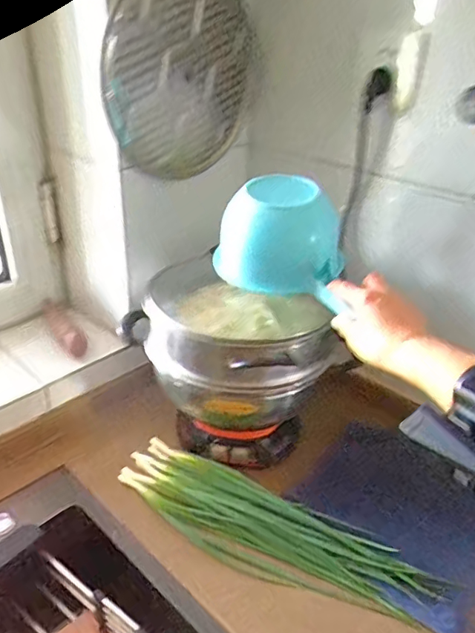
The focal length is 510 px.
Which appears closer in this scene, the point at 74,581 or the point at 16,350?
the point at 74,581

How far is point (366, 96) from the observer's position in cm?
67.6

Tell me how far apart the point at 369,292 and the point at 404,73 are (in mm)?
331

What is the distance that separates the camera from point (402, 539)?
775mm

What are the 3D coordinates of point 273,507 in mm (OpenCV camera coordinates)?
(48, 252, 675)

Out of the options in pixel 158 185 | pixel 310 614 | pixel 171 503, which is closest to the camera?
pixel 310 614

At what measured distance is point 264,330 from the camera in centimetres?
67.0

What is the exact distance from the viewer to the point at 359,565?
0.621 m

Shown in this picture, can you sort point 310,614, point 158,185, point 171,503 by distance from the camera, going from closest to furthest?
point 310,614
point 171,503
point 158,185

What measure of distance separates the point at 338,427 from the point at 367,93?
18.82 inches

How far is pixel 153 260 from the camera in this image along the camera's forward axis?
798 mm

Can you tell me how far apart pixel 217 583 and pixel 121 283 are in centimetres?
46.3

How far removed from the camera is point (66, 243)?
0.895 meters

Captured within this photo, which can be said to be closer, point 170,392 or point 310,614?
point 310,614

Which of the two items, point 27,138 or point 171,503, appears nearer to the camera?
point 171,503

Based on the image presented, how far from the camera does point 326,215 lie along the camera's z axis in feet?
1.919

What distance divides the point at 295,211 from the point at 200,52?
1.054 ft

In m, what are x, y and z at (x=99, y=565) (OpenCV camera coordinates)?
(-0.174, 0.314, 0.643)

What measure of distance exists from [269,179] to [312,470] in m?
0.475

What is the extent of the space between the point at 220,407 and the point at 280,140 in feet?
1.490

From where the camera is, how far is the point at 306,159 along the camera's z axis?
826 mm

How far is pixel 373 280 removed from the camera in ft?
1.767

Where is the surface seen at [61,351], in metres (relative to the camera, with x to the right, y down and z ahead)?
(-0.288, 0.057, 0.842)
